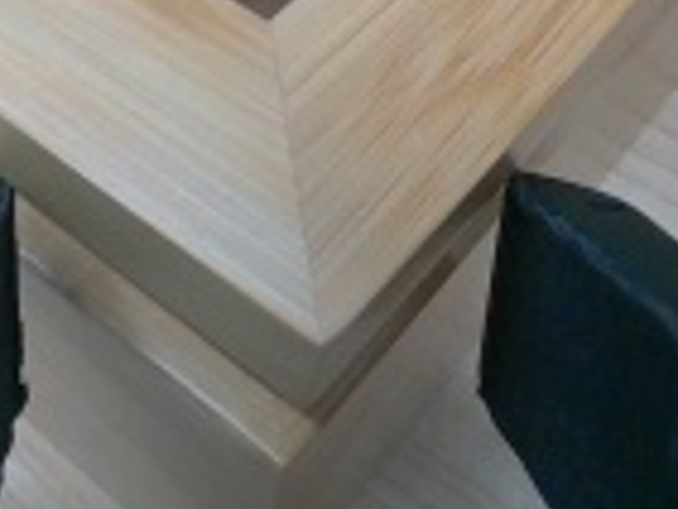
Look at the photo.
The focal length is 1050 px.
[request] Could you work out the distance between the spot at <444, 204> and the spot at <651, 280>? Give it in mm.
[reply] 17 mm
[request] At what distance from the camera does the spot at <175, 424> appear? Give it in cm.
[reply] 10.1 cm
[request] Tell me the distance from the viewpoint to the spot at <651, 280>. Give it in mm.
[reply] 83 mm
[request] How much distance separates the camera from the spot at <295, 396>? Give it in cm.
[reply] 8.9 cm
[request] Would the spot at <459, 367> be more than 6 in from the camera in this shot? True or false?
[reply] true
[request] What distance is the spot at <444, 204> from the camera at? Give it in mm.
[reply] 89 mm
